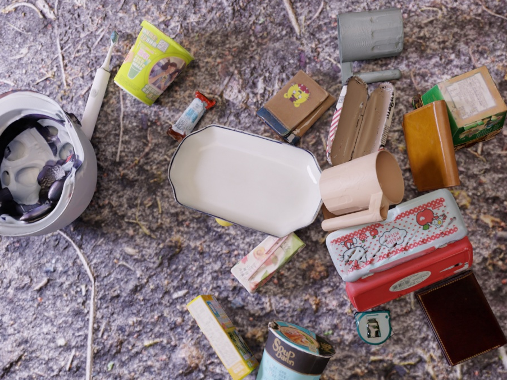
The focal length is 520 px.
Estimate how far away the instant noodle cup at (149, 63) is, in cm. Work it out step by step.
Edge pixels: (170, 37), (129, 93)
Actual size ≈ 12.6 cm
Apparent size = √((170 − 129)² + (93 − 37)²) = 69 px
Depth = focal length × actual size / apparent size = 520 × 12.6 / 69 = 95.0 cm
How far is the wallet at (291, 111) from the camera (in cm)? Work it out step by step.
Edge pixels: (317, 83), (273, 131)
Actual size ≈ 11.4 cm
Apparent size = √((317 − 273)² + (131 − 83)²) = 65 px
Depth = focal length × actual size / apparent size = 520 × 11.4 / 65 = 91.2 cm
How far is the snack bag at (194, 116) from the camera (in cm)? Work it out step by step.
Edge pixels: (206, 96), (175, 139)
Actual size ≈ 9.6 cm
Apparent size = √((206 − 175)² + (139 − 96)²) = 53 px
Depth = focal length × actual size / apparent size = 520 × 9.6 / 53 = 94.2 cm
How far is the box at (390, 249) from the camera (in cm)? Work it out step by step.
Edge pixels: (339, 274), (465, 224)
Actual size ≈ 20.6 cm
Apparent size = √((465 − 339)² + (274 − 224)²) = 136 px
Depth = focal length × actual size / apparent size = 520 × 20.6 / 136 = 78.8 cm
